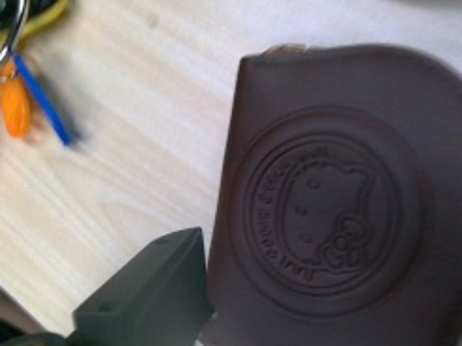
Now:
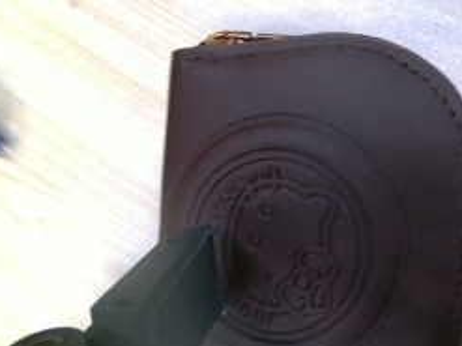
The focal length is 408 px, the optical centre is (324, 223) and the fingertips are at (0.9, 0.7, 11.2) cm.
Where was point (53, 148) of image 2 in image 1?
[122, 143]
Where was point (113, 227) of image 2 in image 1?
[168, 211]
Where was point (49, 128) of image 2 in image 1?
[120, 125]
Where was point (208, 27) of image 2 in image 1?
[266, 42]
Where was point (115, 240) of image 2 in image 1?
[169, 222]
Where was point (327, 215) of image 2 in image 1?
[364, 187]
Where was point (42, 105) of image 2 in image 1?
[116, 107]
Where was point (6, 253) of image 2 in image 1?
[69, 235]
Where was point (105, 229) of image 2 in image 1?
[162, 213]
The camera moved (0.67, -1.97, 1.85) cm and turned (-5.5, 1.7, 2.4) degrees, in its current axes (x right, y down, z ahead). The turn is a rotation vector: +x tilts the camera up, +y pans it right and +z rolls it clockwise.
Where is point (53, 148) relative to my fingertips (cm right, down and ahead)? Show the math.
In image 1: (122, 143)
Lens distortion: small
Without the rotation = (122, 143) rotated by (5.5, -1.7, -2.4) degrees = (98, 109)
Parallax in x = 98 - 53 = 45 px
Pixels from centre = 98 - 324 = -226 px
Depth = (focal length * move right - pixels from centre * move ahead) / parallax = (408 * 0.67 - (-226) * 1.85) / 45 = (273.36 - (-418.1)) / 45 = 691.46 / 45 = 15.4 cm
Right of the camera: about -10.4 cm
Down from the camera: about -2.9 cm
From the fingertips = (right, down, depth) - fingertips = (-10.4, -2.9, 15.4) - (0.9, 0.7, 11.2) = (-11.3, -3.6, 4.2) cm
Would the fingertips close on that exact spot? no
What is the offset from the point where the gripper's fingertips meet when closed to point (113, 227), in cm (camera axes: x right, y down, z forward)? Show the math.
In image 1: (168, 211)
Lens distortion: small
Without the rotation = (168, 211) rotated by (5.5, -1.7, -2.4) degrees = (152, 178)
Parallax in y = 178 - 227 = -49 px
Pixels from centre = 178 - 223 = -45 px
Depth = (focal length * move down - pixels from centre * move ahead) / parallax = (408 * (-1.97) - (-45) * 1.85) / (-49) = (-803.76 - (-83.25)) / (-49) = -720.51 / (-49) = 14.7 cm
Right of the camera = (x - centre x) * depth / focal length = (113 - 324) * 14.7 / 408 = -7.6 cm
Down from the camera = (y - centre y) * depth / focal length = (227 - 223) * 14.7 / 408 = 0.1 cm
From the fingertips = (right, down, depth) - fingertips = (-7.6, 0.1, 14.7) - (0.9, 0.7, 11.2) = (-8.5, -0.6, 3.5) cm
Would the fingertips close on that exact spot? no
